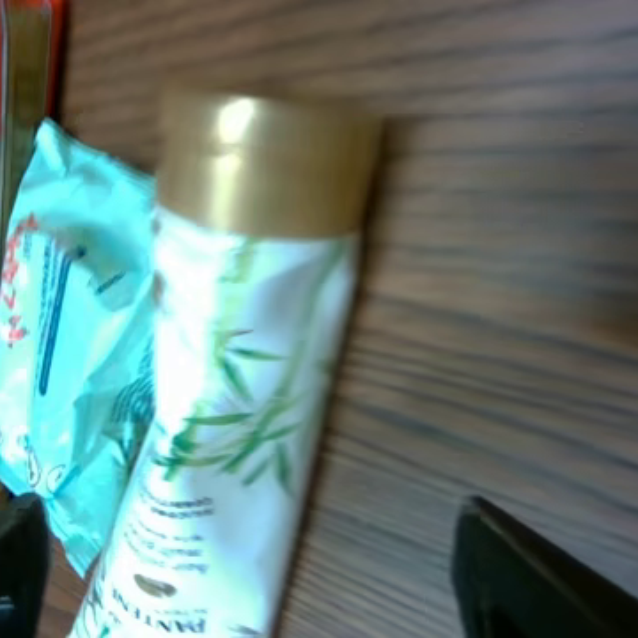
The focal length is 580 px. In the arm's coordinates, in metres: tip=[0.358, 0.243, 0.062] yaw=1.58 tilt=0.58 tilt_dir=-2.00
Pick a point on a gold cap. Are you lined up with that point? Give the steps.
Gold cap: pixel (266, 162)
Spot straight below the gripper: (381, 406)
Gap right in the picture ~ -0.013 m
Gap up in the picture ~ 0.060 m
Picture right, in the arm's axes = (cos(yaw), sin(yaw)) = (cos(1.58), sin(1.58)) = (-0.009, 1.000)
Picture up, in the arm's axes = (-sin(yaw), cos(yaw)) = (-1.000, -0.009)
Move = gap right * picture right + gap up * picture up = -0.013 * (-0.009, 1.000) + 0.060 * (-1.000, -0.009) = (-0.060, -0.014) m
Target = tip + move = (0.358, 0.243) + (-0.060, -0.014) = (0.298, 0.229) m
Length of the move = sqrt((-0.060)**2 + (-0.014)**2) = 0.062 m
Lined up (within 0.02 m)? 0.062 >= 0.02, so no
